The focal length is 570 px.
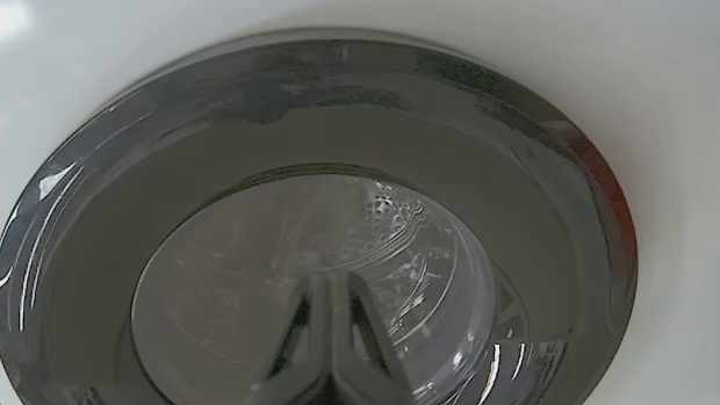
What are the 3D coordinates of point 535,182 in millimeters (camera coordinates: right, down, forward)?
(120, -13, 399)

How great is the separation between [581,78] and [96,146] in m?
0.327

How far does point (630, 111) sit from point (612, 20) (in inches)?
2.81

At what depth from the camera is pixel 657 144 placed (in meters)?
0.447

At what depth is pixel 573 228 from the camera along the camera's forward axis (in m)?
0.424

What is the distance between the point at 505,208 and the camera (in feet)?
1.356

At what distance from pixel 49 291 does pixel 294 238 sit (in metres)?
0.195

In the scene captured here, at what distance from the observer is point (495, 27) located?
1.252 feet

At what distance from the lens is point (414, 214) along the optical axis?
18.75 inches

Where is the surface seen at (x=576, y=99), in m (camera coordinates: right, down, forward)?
(0.152, -0.072, 0.417)

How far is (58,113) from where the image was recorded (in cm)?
36.4

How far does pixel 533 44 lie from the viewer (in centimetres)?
39.2

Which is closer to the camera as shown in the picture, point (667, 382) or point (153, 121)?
point (153, 121)

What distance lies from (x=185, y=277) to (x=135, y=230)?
97 mm

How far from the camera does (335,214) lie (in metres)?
0.481

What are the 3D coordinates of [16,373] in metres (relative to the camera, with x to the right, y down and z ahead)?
(-0.269, 0.134, 0.421)

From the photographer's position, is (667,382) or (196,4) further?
(667,382)

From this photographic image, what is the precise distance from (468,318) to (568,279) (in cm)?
10.2

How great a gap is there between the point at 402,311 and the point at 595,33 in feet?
0.925

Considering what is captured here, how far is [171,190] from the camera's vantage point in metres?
0.372

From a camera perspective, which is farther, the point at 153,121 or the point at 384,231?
the point at 384,231
